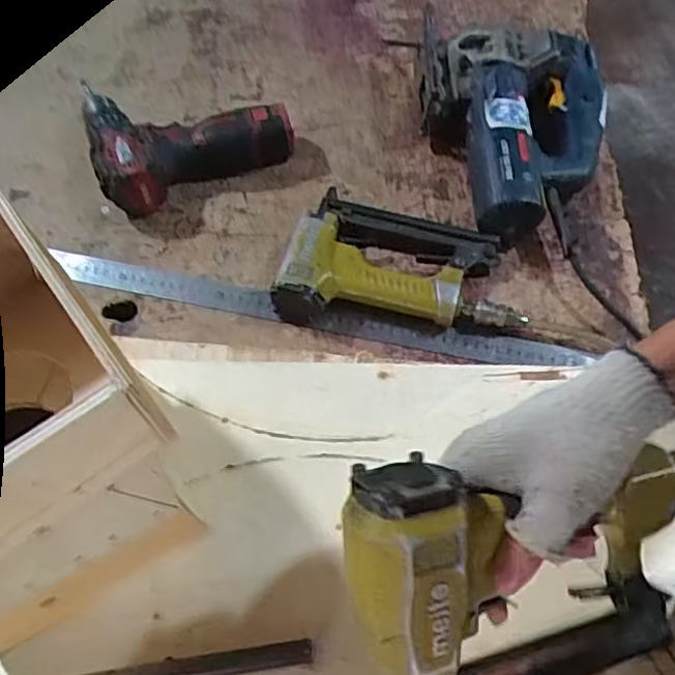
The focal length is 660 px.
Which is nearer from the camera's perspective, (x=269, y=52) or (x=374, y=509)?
(x=374, y=509)

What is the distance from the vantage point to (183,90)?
787mm

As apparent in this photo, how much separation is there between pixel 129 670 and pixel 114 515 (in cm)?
12.5

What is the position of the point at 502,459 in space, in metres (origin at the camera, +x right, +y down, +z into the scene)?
(0.091, 0.067, 0.366)

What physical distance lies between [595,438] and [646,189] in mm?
1450

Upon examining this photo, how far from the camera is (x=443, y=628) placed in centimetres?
33.7

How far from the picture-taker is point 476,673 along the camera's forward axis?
0.385 m

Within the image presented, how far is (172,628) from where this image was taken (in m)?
0.485

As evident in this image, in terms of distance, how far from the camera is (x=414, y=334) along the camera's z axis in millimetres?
622

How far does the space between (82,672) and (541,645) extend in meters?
0.315

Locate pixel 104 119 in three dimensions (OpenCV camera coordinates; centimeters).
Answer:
(-24.9, -23.2, 70.8)

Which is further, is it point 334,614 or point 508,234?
point 508,234

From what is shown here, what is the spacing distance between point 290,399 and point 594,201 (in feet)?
1.242

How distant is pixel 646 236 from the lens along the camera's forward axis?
1.524 meters

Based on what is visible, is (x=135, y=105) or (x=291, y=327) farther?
(x=135, y=105)

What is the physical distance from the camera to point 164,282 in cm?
65.6

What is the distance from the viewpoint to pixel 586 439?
1.163 ft

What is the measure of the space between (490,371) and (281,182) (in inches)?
12.32

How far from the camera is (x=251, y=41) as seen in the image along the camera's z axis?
83.7 centimetres

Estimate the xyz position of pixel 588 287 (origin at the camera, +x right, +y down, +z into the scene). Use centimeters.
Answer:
(24.4, -4.9, 64.5)

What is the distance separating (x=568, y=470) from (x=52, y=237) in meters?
0.568

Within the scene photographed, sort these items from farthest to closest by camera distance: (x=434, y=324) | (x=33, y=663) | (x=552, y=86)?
(x=552, y=86) > (x=434, y=324) > (x=33, y=663)

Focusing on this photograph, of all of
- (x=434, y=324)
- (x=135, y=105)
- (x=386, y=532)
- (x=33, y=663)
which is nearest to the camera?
(x=386, y=532)
